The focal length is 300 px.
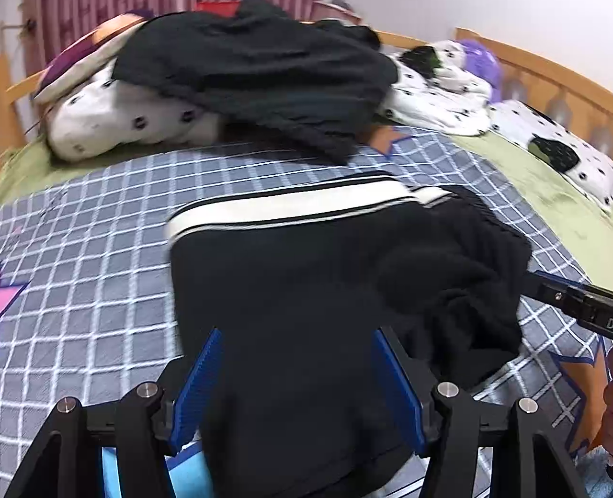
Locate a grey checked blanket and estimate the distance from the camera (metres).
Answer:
(77, 269), 0.281 metres

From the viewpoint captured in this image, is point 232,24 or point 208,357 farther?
point 232,24

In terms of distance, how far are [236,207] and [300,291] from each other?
0.355 feet

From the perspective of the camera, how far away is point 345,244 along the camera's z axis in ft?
0.83

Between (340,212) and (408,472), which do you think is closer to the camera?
(408,472)

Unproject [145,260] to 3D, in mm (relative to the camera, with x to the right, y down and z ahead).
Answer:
(-183, 12, 301)

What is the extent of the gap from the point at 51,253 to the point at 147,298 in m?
0.20

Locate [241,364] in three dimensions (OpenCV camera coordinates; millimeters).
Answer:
(-43, 77, 184)

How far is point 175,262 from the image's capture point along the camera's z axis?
9.53 inches

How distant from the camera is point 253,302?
218 millimetres

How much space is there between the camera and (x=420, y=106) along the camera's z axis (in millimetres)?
689

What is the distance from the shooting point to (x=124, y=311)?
24.9cm

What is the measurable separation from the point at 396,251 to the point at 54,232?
18.60 inches

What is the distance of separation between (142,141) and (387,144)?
0.49 m

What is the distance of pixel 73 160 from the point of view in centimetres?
49.2

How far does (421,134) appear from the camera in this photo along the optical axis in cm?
59.3

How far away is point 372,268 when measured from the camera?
0.24 meters

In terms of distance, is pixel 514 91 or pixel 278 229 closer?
pixel 278 229
